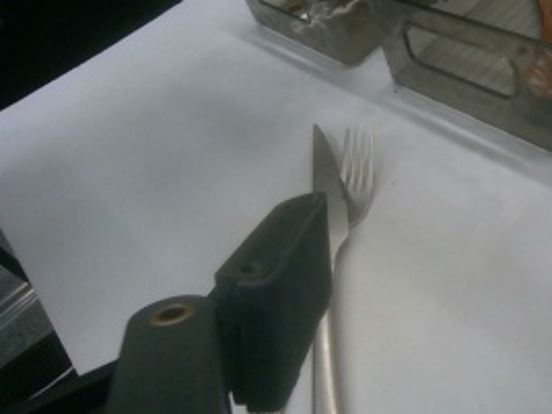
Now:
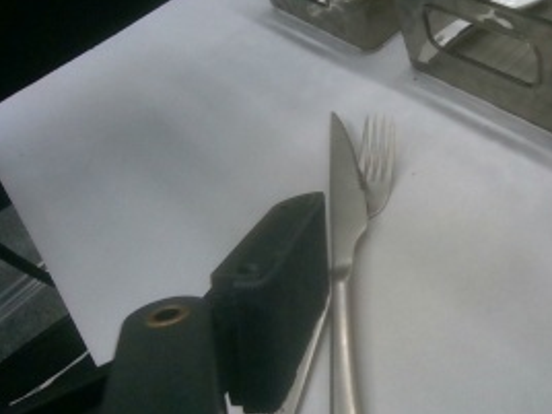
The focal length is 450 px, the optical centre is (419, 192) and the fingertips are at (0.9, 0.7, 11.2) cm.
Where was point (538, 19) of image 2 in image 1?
[513, 35]
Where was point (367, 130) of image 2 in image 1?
[348, 143]
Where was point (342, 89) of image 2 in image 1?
[325, 103]
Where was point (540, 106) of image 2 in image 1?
[518, 117]
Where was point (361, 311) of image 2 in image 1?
[343, 317]
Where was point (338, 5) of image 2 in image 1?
[320, 21]
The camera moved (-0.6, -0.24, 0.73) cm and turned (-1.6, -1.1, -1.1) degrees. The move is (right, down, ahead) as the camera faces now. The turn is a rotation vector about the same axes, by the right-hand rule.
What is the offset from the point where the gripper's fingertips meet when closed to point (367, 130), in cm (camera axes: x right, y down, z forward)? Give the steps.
Match in image 1: (348, 143)
Lens distortion: small
Without the rotation = (348, 143) rotated by (1.6, 1.1, 1.1) degrees = (358, 129)
Parallax in x = 358 - 367 = -9 px, too small to triangulate
Depth ≈ 28.0 cm
Right of the camera = (x - centre x) · depth / focal length = (367 - 419) · 28.0 / 450 = -3.2 cm
Down from the camera = (y - centre y) · depth / focal length = (130 - 192) · 28.0 / 450 = -3.9 cm
From the fingertips = (right, down, depth) - fingertips = (-3.2, -3.9, 28.0) - (0.9, 0.7, 11.2) = (-4.1, -4.6, 16.8) cm
Between the fingers? no
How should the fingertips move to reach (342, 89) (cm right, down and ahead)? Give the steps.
Match in image 1: (325, 103)
Lens distortion: small
Without the rotation = (325, 103) rotated by (1.6, 1.1, 1.1) degrees = (335, 89)
Parallax in x = 335 - 342 = -7 px, too small to triangulate
Depth ≈ 33.3 cm
Right of the camera = (x - centre x) · depth / focal length = (342 - 419) · 33.3 / 450 = -5.7 cm
Down from the camera = (y - centre y) · depth / focal length = (89 - 192) · 33.3 / 450 = -7.6 cm
From the fingertips = (right, down, depth) - fingertips = (-5.7, -7.6, 33.3) - (0.9, 0.7, 11.2) = (-6.6, -8.3, 22.1) cm
Between the fingers? no
